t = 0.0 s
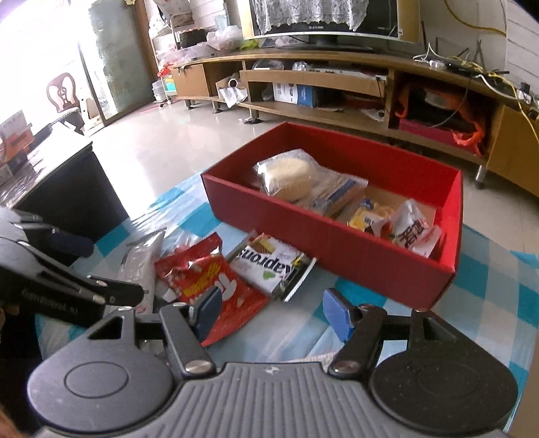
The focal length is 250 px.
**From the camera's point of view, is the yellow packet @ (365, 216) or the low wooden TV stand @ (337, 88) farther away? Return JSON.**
{"estimate": "low wooden TV stand"}

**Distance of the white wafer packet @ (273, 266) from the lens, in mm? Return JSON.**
{"estimate_mm": 249}

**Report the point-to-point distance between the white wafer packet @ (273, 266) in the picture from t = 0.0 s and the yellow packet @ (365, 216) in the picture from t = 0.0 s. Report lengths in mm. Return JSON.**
{"estimate_mm": 114}

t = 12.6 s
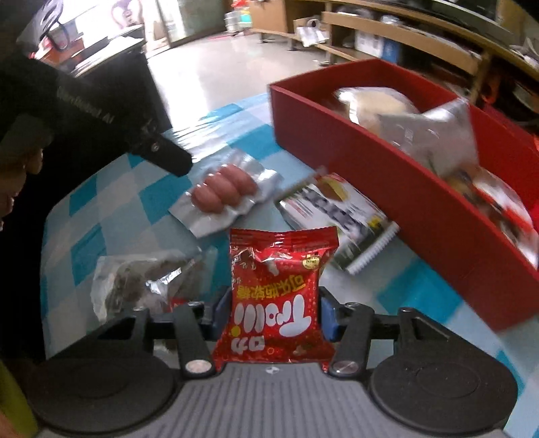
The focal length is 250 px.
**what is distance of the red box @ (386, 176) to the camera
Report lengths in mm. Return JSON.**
{"estimate_mm": 155}

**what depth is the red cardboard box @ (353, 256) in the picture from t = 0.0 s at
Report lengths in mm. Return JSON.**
{"estimate_mm": 216}

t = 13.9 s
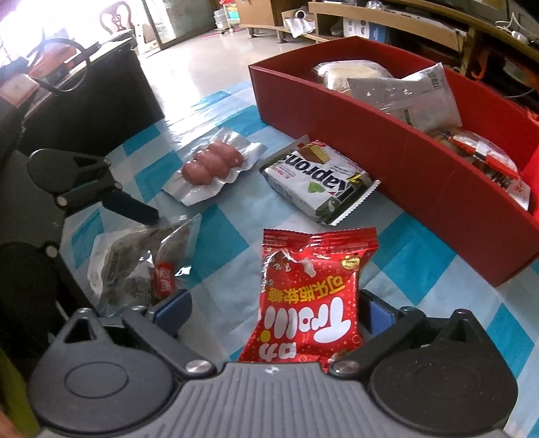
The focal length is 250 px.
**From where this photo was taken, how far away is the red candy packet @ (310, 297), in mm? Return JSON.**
{"estimate_mm": 137}

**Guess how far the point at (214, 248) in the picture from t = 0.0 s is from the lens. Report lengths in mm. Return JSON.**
{"estimate_mm": 257}

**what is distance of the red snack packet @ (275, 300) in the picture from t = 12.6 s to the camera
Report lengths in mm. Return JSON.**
{"estimate_mm": 133}

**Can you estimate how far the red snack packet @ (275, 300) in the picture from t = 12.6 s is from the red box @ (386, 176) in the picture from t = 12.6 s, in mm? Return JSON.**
{"estimate_mm": 110}

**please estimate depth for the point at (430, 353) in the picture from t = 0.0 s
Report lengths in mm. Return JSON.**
{"estimate_mm": 54}

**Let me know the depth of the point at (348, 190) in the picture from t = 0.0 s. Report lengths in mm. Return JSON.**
{"estimate_mm": 313}

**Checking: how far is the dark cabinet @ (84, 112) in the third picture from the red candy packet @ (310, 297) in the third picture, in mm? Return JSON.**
{"estimate_mm": 392}

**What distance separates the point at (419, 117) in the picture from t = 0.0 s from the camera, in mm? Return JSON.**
{"estimate_mm": 717}

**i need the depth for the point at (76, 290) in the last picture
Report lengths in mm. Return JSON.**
{"estimate_mm": 102}

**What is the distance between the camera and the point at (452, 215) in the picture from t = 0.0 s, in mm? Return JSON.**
{"estimate_mm": 230}

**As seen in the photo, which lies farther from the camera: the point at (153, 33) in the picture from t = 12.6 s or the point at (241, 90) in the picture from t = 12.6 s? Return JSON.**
{"estimate": "point at (153, 33) in the picture from t = 12.6 s"}

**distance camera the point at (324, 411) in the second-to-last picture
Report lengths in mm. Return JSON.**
{"estimate_mm": 41}

